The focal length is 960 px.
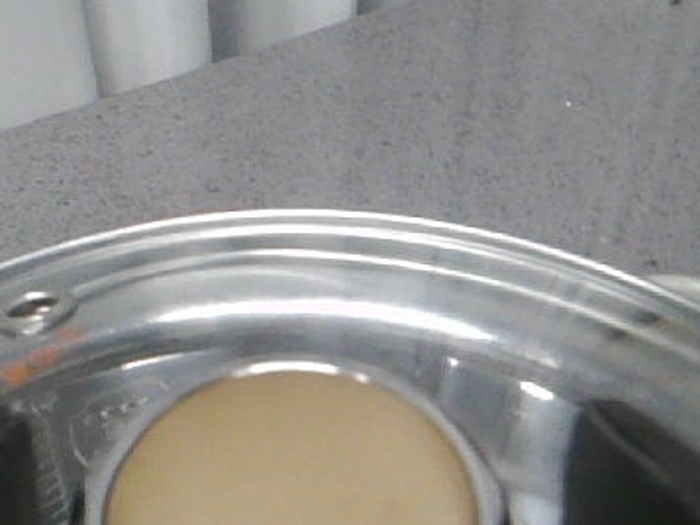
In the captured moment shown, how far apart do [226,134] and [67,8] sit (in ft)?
0.34

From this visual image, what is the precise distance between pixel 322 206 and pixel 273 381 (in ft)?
1.18

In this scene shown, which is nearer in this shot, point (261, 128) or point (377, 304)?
point (377, 304)

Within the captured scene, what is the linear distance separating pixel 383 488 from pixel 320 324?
0.12m

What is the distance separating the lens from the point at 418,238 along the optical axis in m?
0.23

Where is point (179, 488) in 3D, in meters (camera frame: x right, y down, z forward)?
(-0.017, 0.023, 0.096)

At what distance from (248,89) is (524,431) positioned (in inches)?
14.73

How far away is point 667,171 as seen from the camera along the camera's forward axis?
19.60 inches

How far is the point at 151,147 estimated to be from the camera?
501 millimetres

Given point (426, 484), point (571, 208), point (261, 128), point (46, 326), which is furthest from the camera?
point (261, 128)

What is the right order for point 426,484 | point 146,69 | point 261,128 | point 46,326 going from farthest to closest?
point 146,69 > point 261,128 > point 46,326 > point 426,484

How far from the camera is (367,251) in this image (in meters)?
0.23

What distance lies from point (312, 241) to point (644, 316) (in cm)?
7.5

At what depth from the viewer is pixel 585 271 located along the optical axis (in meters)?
0.22

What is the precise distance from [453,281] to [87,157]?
12.47 inches

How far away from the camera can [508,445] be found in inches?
8.64

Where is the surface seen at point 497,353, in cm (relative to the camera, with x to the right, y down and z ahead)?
(3.3, 2.0, 22.0)

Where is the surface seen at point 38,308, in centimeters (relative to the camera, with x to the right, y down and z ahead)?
(-6.7, 1.0, 20.6)

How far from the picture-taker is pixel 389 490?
97mm

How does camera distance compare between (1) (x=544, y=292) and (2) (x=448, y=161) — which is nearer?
(1) (x=544, y=292)

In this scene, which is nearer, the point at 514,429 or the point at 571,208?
the point at 514,429

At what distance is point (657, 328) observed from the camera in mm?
212

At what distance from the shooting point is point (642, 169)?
499 millimetres
